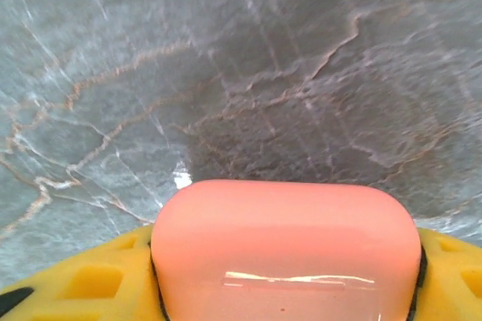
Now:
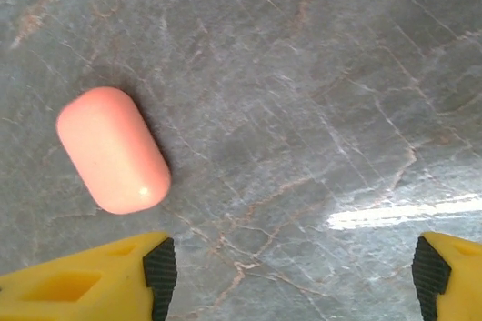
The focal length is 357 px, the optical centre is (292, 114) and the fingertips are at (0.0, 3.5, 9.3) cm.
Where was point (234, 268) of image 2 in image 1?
[33, 188]
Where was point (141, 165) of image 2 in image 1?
out of view
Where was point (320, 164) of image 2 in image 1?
[212, 22]
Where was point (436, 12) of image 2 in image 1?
out of view
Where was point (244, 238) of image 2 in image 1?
[58, 139]
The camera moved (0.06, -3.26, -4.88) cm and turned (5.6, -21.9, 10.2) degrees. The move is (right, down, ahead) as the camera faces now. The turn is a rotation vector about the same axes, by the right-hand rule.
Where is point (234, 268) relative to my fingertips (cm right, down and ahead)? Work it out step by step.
Match in image 1: (33, 188)
Lens distortion: small
With the camera's turn undone = (33, 188) rotated by (-5.6, 21.9, -10.2) degrees = (215, 238)
Shift in y = 238 - 268 = -30 px
Pixels from centre = 238 - 114 = 124 px
Depth = (focal length · move down - pixels from centre · move ahead) / shift = (357 · (-3.26) - 124 · (-4.88)) / (-30) = (-1163.82 - (-605.12)) / (-30) = -558.7 / (-30) = 18.6 cm
Right of the camera ≈ -3.1 cm
Down from the camera ≈ 8.1 cm
From the fingertips = (right, down, depth) - fingertips = (-3.1, 8.1, 18.6) - (0.0, 3.5, 9.3) = (-3.1, 4.6, 9.3) cm
Would closing now pinch that exact spot? no
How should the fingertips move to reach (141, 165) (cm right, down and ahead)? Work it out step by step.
Match in image 1: out of view, so can't triangulate
Depth by eye ≈ 15.6 cm
Right of the camera = (x - centre x) · depth / focal length = (141 - 292) · 15.6 / 357 = -6.6 cm
Down from the camera = (y - centre y) · depth / focal length = (165 - 114) · 15.6 / 357 = 2.2 cm
From the fingertips = (right, down, depth) - fingertips = (-6.6, 2.2, 15.6) - (0.0, 3.5, 9.3) = (-6.6, -1.3, 6.3) cm
Would closing now pinch that exact spot? no
